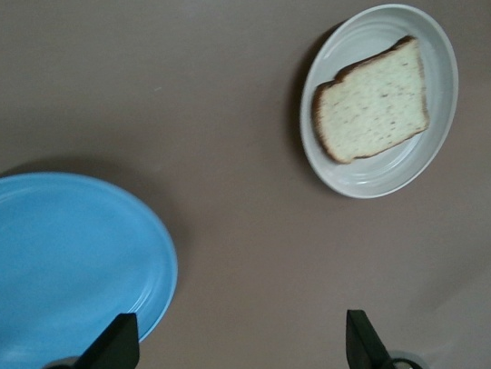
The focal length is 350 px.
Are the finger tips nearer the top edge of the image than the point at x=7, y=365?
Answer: Yes.
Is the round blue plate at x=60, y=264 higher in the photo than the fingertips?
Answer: Yes.
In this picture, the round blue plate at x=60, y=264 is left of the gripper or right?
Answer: The lateral correction needed for the round blue plate at x=60, y=264 is to the left.
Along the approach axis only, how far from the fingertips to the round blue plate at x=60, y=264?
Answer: Projected onto the approach axis, the distance from the fingertips to the round blue plate at x=60, y=264 comes to 14.0 centimetres.
